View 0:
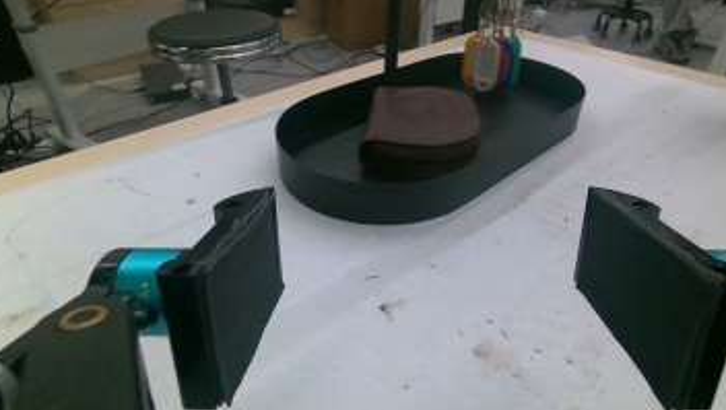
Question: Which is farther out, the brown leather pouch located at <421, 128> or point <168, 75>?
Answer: point <168, 75>

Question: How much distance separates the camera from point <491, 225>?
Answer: roughly 0.276 meters

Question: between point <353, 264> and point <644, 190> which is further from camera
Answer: point <644, 190>

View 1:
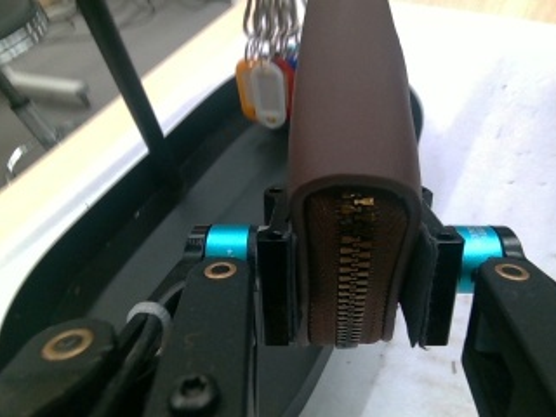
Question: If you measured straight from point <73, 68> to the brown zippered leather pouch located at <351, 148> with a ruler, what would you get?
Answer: roughly 1.905 meters

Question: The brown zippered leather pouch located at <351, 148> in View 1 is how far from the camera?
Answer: roughly 0.077 meters

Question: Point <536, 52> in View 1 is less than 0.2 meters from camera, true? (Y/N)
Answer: N

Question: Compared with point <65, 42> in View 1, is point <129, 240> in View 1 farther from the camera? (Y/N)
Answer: N

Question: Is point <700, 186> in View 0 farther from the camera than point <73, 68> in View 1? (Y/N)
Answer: N

